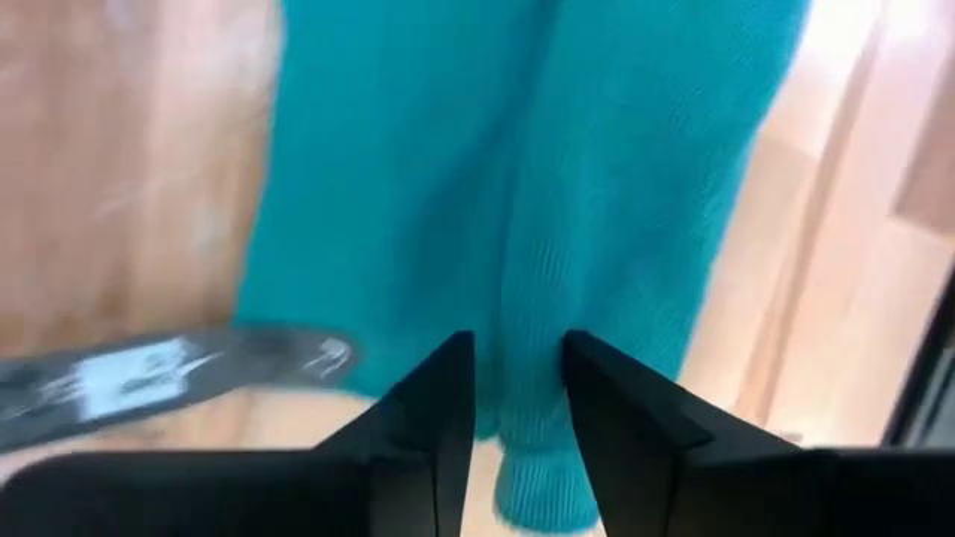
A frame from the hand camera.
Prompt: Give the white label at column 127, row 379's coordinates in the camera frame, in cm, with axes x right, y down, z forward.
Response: [-8.0, 2.4, 10.8]

